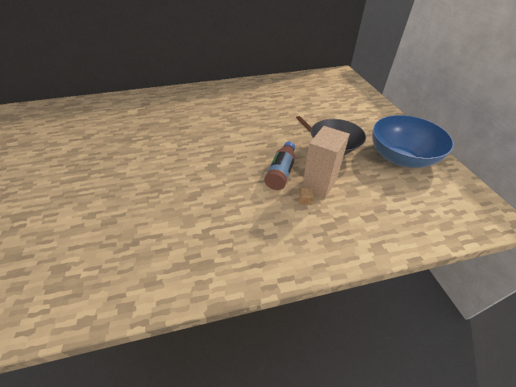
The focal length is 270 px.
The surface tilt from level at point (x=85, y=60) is 90°.
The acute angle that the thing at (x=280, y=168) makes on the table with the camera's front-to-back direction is 19°.
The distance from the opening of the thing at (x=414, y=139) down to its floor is 2.5 inches.
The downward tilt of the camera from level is 47°.
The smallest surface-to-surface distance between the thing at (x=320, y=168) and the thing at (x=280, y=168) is 1.4 inches.
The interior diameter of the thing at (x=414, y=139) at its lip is 6.9 inches.
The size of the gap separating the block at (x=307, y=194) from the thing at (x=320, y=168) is 0.3 inches.
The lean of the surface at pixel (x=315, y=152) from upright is 0°.
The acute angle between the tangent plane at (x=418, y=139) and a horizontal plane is 43°.
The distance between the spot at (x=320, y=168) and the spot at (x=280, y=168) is 3.5 inches.
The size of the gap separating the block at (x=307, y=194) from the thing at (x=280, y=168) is 1.3 inches.
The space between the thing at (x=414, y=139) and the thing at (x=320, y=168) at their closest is 4.5 inches.
